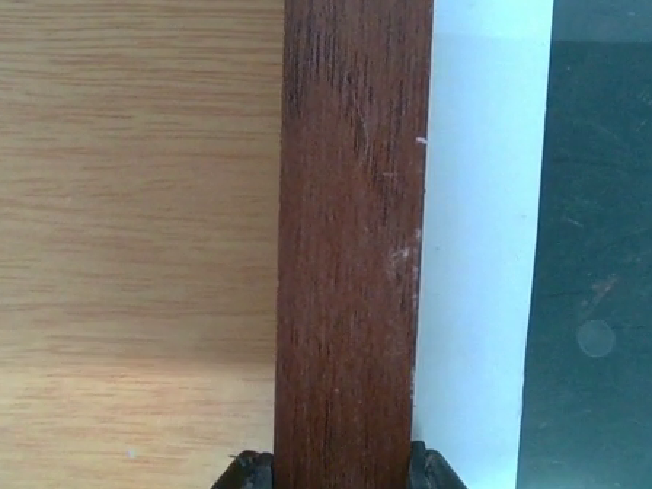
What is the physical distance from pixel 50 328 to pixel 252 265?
47 mm

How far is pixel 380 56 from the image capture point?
80mm

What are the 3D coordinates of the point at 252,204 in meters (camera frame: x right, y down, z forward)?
(-0.015, -0.008, 0.121)

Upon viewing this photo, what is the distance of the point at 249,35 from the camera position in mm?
117

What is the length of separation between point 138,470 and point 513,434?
0.279ft

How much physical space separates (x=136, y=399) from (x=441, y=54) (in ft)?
0.323

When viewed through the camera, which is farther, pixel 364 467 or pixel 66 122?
pixel 66 122

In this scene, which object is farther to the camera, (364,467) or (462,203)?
(462,203)

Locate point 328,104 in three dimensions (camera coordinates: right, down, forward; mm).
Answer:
(0, -20, 81)

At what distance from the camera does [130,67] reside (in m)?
0.118

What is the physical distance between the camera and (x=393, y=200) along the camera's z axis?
0.263 feet

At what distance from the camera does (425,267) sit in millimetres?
118

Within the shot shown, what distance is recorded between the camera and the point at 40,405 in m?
0.127

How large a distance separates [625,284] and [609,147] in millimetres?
29

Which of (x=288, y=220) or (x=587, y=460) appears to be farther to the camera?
(x=587, y=460)

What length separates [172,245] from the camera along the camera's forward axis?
0.122 m

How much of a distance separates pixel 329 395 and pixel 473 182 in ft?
0.186

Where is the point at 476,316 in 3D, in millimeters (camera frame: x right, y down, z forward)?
(32, 15, 119)

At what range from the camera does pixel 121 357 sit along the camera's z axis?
125 millimetres

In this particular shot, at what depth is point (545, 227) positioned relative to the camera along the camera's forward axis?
0.387 feet
